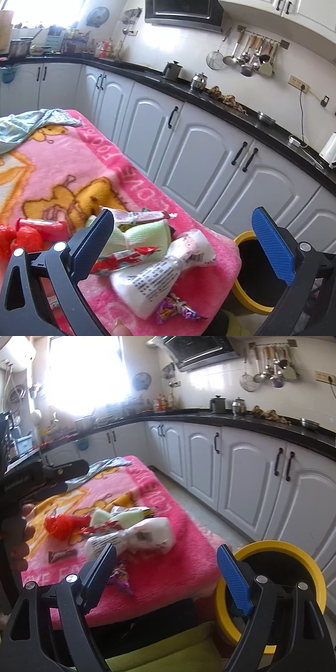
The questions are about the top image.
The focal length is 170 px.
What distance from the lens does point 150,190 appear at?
1.285 feet

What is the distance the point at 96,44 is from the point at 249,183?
223.7 cm

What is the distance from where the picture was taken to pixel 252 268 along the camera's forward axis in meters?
0.469

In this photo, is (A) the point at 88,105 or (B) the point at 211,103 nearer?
(B) the point at 211,103

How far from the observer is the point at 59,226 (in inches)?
8.30

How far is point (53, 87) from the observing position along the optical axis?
1194 millimetres

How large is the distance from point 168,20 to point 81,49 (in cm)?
107.9

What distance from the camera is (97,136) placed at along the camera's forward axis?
1.641 ft

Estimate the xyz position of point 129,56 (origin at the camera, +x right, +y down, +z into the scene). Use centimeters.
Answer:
(-47.3, -128.6, 163.6)

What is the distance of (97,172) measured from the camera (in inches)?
14.88

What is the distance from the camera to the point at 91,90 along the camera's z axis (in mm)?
1282

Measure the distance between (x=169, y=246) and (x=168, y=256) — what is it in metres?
0.034

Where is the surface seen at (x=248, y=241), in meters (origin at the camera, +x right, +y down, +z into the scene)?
(0.243, 0.227, 0.441)

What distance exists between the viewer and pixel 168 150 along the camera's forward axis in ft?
3.170

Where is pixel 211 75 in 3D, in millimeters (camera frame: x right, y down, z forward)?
(342, -757, 1209)

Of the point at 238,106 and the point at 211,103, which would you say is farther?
the point at 238,106

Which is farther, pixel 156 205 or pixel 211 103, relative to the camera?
pixel 211 103

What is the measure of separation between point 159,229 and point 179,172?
723 millimetres

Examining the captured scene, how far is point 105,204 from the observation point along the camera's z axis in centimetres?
31.4

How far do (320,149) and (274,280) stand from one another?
3.354 feet

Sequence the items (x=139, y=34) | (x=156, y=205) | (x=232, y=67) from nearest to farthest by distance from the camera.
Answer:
1. (x=156, y=205)
2. (x=232, y=67)
3. (x=139, y=34)

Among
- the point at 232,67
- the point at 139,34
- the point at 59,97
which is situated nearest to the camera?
the point at 232,67

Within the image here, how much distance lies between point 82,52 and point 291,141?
2253 millimetres
